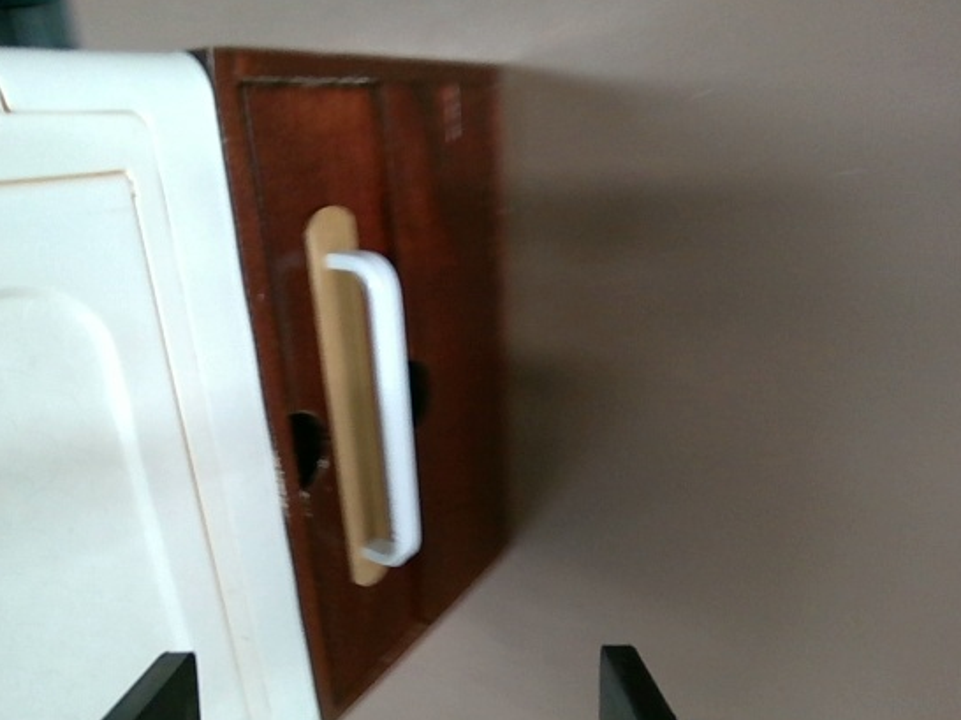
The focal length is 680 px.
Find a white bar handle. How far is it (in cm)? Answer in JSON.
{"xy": [384, 407], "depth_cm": 33.0}
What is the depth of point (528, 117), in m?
0.402
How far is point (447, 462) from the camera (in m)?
0.437
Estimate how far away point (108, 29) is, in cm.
60.0
